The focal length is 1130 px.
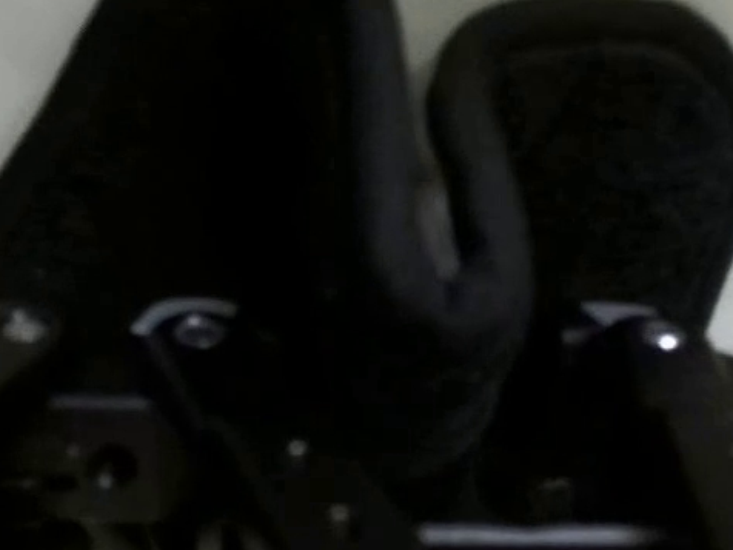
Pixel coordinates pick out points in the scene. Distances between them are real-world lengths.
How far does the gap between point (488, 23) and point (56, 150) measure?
5.7 cm

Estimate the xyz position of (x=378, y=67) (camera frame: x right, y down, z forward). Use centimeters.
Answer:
(0.1, -2.5, 13.4)

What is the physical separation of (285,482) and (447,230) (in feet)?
0.200

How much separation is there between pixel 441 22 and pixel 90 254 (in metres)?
0.056

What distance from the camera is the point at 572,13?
14.4 centimetres

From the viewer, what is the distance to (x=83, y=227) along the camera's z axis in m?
0.147

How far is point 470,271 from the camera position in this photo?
15.3cm

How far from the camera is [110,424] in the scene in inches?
4.49

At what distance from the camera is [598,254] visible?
0.533 feet

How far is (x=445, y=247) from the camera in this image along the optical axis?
153mm

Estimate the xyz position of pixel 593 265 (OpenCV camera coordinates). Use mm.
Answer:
(31, -2, 164)

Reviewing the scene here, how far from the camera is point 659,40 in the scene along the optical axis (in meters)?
0.146

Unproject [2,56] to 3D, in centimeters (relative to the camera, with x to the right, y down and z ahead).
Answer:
(-4.9, -2.9, 14.5)

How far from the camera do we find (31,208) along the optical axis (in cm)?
14.5

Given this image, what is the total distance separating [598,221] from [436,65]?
0.032 meters

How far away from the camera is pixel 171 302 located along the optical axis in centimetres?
14.1
